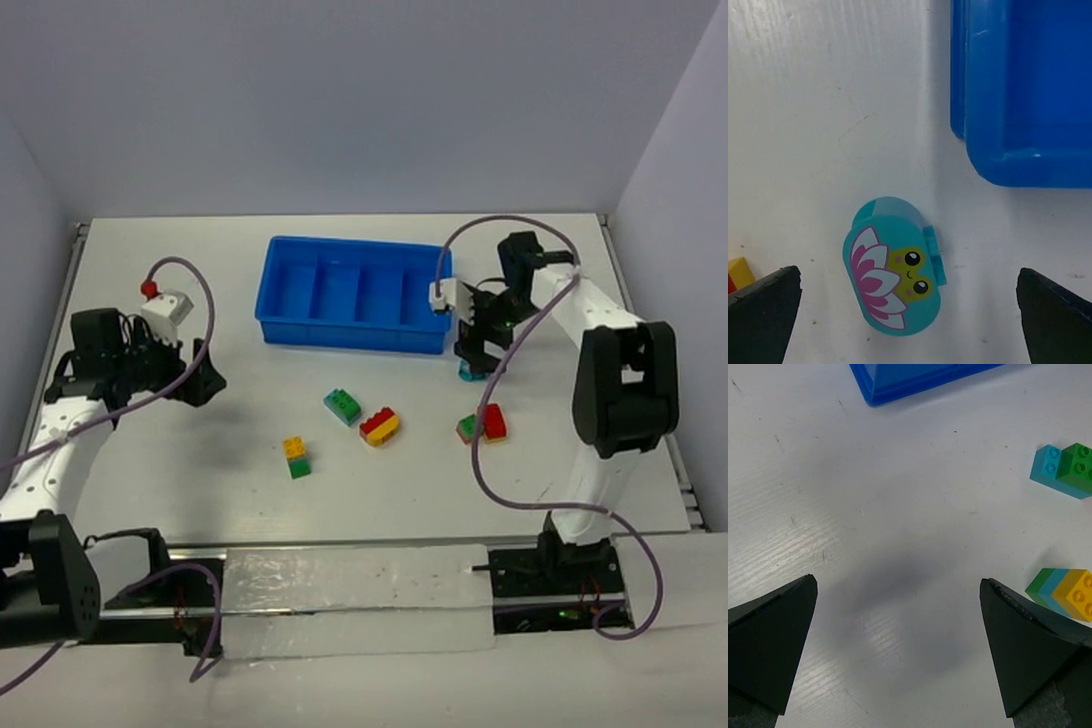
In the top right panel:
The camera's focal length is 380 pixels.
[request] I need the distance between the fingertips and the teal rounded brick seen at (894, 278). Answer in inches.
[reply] 0.9 inches
